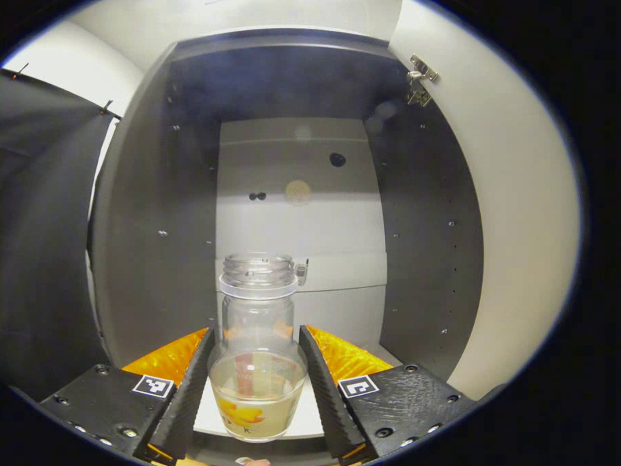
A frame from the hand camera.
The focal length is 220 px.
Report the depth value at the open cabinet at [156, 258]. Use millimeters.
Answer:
Roughly 182 millimeters from the viewpoint.
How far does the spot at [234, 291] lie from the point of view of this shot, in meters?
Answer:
0.092 meters or so.
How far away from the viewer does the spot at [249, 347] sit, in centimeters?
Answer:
Maybe 9.1 centimeters.
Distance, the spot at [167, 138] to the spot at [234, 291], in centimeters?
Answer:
My estimate is 23.4 centimeters.
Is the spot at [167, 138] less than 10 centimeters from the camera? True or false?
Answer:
False.
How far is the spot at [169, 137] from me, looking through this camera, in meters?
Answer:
Roughly 0.201 meters.
